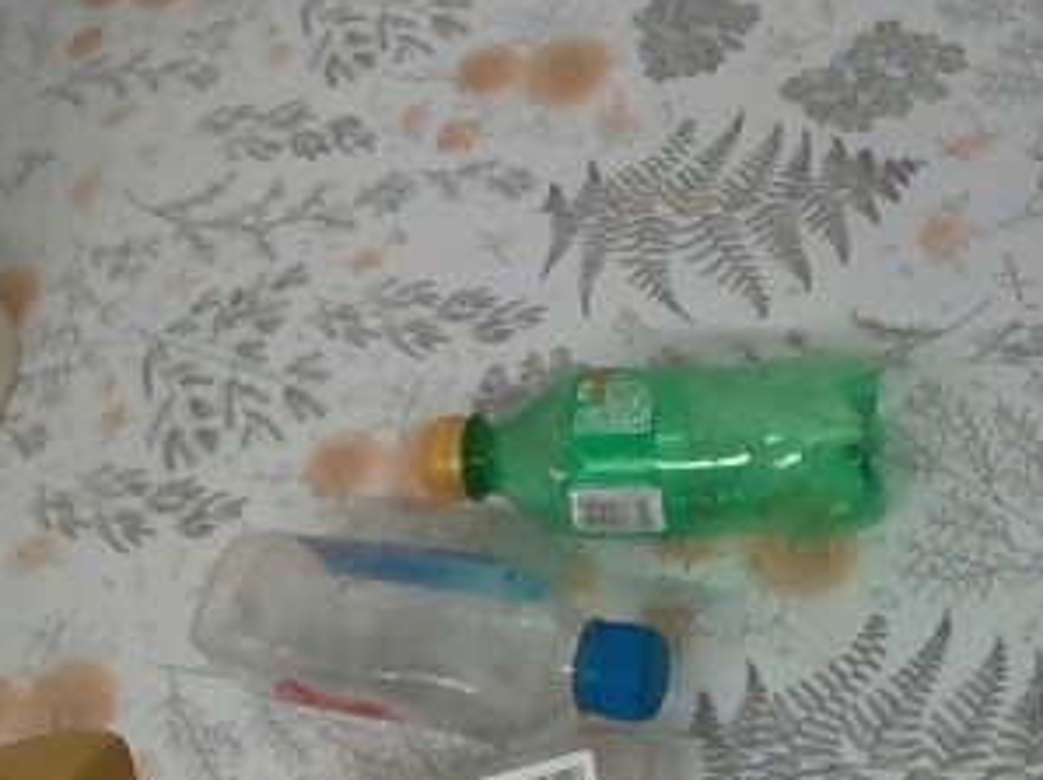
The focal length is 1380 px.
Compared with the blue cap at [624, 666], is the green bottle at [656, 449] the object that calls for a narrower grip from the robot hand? No
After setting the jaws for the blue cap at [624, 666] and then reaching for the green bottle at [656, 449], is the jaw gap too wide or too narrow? Too narrow
